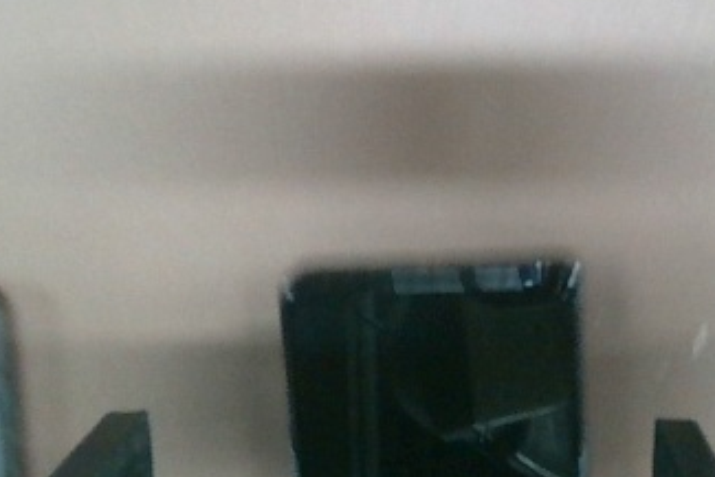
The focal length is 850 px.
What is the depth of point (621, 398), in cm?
21.6
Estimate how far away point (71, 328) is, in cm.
22.4
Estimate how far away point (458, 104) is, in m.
0.211
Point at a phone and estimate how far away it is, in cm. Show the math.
Position in the image: (430, 372)
Edges: (295, 464), (583, 455)
Size in the image = sqrt((583 - 295)**2 + (464 - 455)**2) = 288 px
Real size ~ 7.2 cm
Distance = focal length * real size / size in the image = 850 * 7.2 / 288 = 21.2 cm
